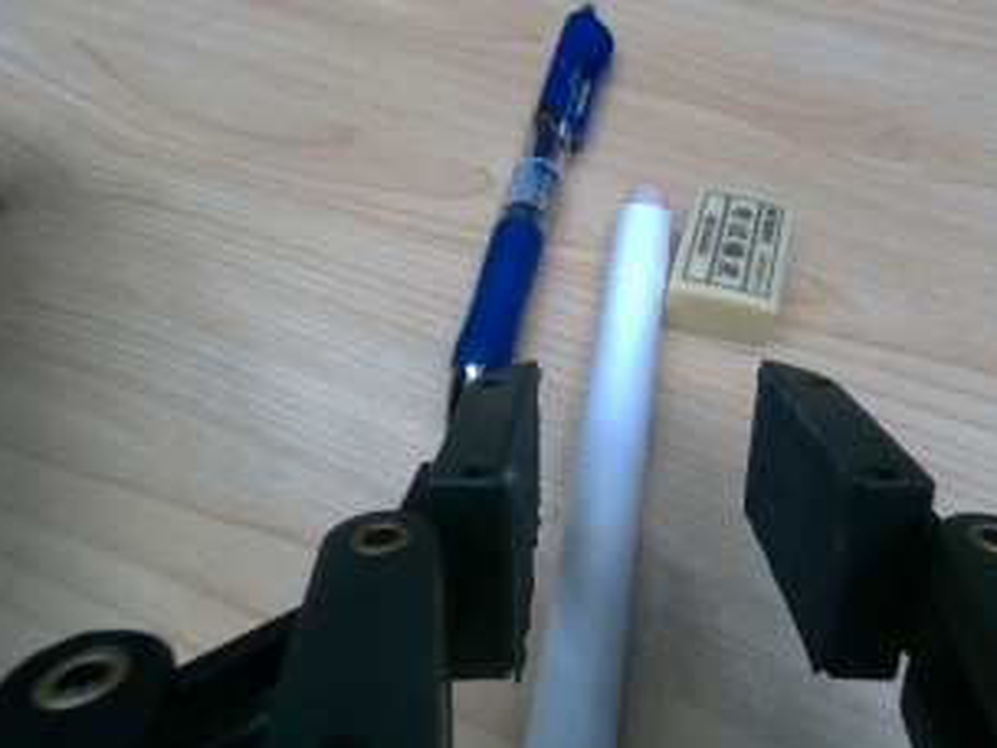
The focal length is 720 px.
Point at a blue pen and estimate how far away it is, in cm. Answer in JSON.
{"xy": [532, 198], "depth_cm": 15.9}
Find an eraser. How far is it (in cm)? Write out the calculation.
Pixel: (729, 247)
Edges: (679, 254), (781, 276)
Apparent span = √((781 - 679)² + (276 - 254)²) = 104 px
True span ≈ 2.1 cm
Distance = focal length × true span / apparent span = 720 × 2.1 / 104 = 14.5 cm
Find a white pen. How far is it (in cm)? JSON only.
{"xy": [614, 444], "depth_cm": 12.7}
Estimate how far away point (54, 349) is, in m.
0.149
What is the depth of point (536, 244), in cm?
15.5
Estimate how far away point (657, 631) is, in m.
0.119
